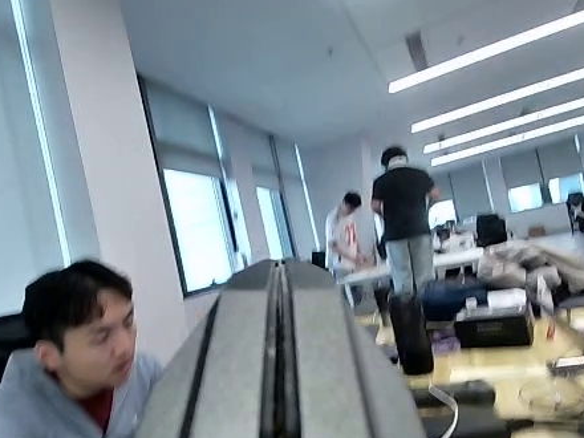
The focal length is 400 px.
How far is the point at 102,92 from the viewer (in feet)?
6.177

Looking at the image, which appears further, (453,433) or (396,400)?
(453,433)

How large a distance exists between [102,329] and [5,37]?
1758 millimetres

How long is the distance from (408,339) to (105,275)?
751mm

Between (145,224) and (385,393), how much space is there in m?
2.001

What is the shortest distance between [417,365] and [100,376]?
757 mm

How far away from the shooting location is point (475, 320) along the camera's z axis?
1178 millimetres

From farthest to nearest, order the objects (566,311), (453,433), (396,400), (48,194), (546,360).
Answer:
(48,194), (566,311), (546,360), (453,433), (396,400)

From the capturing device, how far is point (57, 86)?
1715mm

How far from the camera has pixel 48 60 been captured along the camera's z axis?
5.689 feet

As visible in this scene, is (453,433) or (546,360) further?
(546,360)

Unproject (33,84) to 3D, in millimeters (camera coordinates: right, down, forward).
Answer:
(-1122, -583, 1759)

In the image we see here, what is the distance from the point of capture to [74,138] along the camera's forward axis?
1688 millimetres

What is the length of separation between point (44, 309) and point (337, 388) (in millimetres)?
856

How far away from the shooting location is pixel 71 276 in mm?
772

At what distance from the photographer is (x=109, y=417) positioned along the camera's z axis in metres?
0.876

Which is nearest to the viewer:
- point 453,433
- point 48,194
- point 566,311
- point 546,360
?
point 453,433

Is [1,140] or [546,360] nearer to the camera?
[546,360]

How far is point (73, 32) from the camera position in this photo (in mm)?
1809

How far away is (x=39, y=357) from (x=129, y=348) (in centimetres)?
17.3

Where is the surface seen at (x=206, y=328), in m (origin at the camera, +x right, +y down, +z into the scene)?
(-0.016, 0.020, 0.073)

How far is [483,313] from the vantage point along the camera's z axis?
119.6 centimetres

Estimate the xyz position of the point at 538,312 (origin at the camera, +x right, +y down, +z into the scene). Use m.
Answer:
(0.792, 0.303, 1.310)
